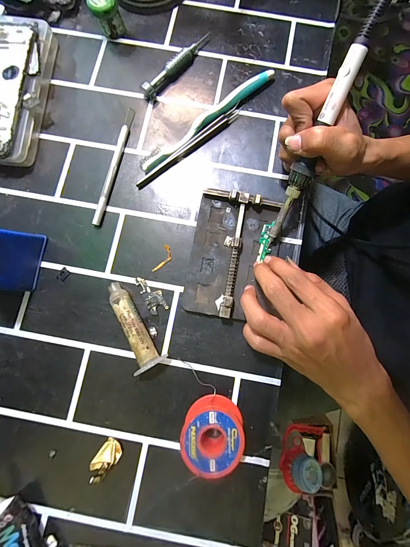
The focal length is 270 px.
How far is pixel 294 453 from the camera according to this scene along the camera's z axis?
0.623 metres

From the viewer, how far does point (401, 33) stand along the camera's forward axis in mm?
1017

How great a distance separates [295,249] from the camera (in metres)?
0.275

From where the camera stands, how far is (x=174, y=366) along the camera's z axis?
28.1 centimetres

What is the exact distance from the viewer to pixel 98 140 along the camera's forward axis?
11.84 inches

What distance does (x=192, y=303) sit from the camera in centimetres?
27.5

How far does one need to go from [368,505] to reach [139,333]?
99.0 centimetres

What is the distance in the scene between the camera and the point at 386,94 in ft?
3.341

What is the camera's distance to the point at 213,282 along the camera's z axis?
0.274 meters

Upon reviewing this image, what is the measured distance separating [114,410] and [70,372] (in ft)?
0.188

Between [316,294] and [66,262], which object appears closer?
[316,294]

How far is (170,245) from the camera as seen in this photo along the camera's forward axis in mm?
287

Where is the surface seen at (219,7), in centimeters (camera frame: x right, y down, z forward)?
(1.7, -33.8, 29.4)

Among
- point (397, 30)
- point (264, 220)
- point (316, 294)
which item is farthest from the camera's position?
point (397, 30)

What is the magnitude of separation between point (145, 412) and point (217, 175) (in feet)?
0.820

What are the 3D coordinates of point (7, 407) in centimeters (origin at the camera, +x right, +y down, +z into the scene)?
(-18.7, 12.3, 29.8)

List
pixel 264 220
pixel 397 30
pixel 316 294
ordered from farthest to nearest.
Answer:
pixel 397 30, pixel 264 220, pixel 316 294

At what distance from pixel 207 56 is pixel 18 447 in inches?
18.06

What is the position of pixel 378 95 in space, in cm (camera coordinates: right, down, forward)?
(76.9, -78.9, 100.8)

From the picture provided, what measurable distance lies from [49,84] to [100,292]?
25.5 centimetres

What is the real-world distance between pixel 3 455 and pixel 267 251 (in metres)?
0.314

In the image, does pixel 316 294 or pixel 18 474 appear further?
pixel 18 474

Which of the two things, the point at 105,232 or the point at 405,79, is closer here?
the point at 105,232
